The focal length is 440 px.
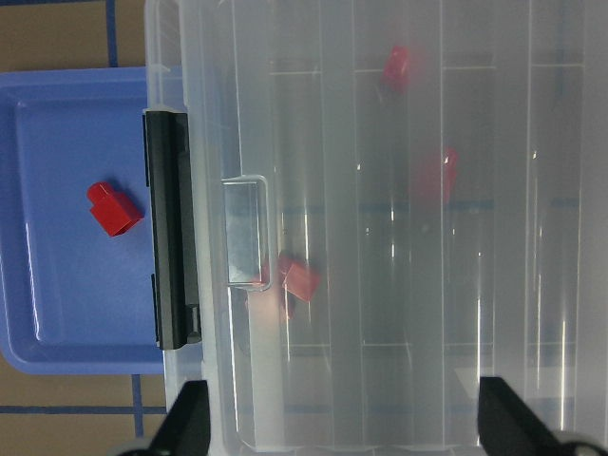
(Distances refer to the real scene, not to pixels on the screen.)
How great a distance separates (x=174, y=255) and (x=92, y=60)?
0.937ft

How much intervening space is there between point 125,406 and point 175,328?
0.879 feet

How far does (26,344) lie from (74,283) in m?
0.088

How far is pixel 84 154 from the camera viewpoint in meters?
0.477

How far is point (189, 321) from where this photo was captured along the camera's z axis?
0.321m

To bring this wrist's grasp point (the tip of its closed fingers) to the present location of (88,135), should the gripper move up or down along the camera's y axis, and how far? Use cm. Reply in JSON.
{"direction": "up", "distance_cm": 15.9}

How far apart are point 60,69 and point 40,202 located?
0.477 feet

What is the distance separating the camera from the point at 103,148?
1.559ft

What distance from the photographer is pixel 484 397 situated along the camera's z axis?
138mm

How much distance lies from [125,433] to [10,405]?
141 millimetres

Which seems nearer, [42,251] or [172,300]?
[172,300]

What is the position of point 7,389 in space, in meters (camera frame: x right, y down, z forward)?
(-0.353, 0.189, 0.516)

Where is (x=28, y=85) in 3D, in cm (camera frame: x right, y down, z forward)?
(-28.4, -14.7, 44.7)

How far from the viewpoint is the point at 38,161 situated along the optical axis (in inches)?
18.89

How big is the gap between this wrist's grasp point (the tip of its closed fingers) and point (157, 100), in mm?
238

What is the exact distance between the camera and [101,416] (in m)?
0.517

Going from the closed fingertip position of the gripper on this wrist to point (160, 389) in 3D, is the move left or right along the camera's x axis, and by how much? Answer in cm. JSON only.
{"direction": "left", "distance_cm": 18.2}

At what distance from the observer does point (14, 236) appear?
0.479 meters

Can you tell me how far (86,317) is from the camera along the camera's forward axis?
0.500 m

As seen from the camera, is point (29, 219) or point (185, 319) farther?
point (29, 219)

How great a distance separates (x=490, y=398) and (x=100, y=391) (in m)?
0.500

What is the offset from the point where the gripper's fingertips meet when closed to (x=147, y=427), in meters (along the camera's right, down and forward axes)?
(-0.199, 0.174, 0.356)

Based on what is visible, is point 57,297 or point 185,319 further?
point 57,297

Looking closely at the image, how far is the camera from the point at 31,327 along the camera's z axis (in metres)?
0.501

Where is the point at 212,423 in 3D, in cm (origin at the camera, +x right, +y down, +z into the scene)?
(-7.0, 14.4, 32.7)
